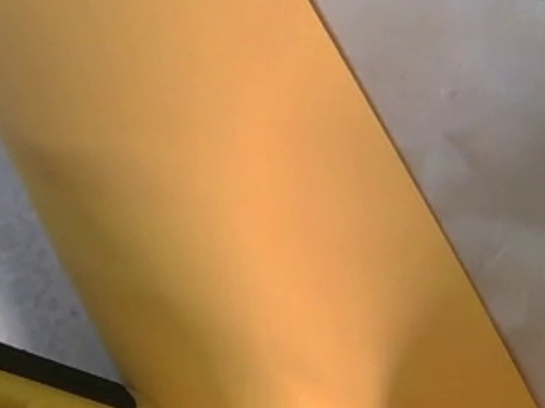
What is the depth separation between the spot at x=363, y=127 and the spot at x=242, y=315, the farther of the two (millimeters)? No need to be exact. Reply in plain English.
The range offset of the spot at x=242, y=315 beyond the spot at x=363, y=127 is 30mm.
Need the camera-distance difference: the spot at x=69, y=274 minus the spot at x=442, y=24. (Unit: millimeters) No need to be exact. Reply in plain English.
The depth of the spot at x=69, y=274 exceeds that of the spot at x=442, y=24 by 86mm.
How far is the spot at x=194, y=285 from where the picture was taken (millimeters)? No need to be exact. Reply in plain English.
The distance between the lens and the spot at x=194, y=285 is 118mm.
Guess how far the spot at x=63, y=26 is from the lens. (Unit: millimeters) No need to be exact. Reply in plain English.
The depth at the spot at x=63, y=26 is 124mm.
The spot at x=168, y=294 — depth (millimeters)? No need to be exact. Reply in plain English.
Relative to the camera, the spot at x=168, y=294 sits at a depth of 126mm.
